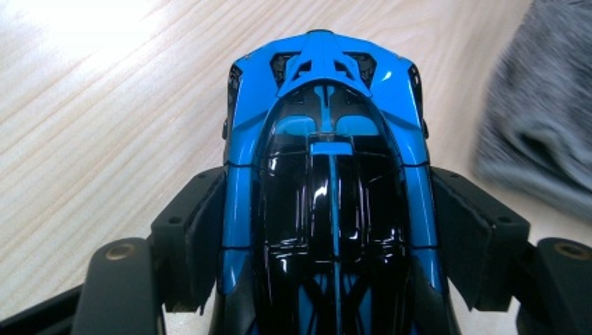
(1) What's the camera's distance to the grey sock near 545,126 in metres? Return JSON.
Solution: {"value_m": 0.145}
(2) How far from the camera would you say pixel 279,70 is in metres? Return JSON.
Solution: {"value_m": 0.098}
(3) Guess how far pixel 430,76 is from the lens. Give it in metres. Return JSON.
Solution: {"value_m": 0.162}
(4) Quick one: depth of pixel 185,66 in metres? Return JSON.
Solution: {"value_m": 0.157}
